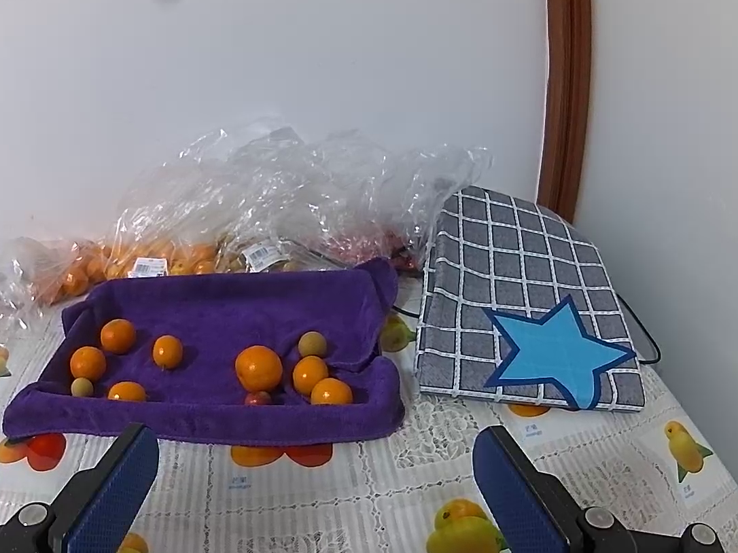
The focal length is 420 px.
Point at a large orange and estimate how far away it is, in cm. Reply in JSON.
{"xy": [257, 365], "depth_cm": 35.7}
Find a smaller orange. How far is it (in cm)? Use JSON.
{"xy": [166, 349], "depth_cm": 39.5}
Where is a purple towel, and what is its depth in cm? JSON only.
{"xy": [219, 315], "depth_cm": 47.5}
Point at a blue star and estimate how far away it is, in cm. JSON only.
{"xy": [554, 349], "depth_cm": 36.7}
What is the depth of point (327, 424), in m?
0.318
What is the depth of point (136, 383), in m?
0.358
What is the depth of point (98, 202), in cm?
58.8
